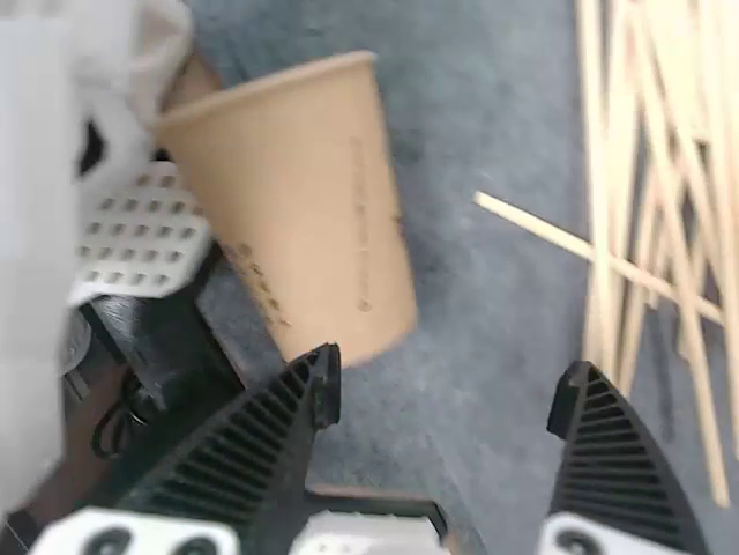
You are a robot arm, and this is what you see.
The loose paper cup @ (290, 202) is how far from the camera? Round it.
15 cm
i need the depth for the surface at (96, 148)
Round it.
15 cm
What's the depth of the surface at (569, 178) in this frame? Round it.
21 cm
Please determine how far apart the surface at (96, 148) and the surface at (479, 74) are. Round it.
14 cm
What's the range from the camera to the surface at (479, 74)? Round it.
20 cm
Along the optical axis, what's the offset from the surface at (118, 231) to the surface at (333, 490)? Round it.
4 cm
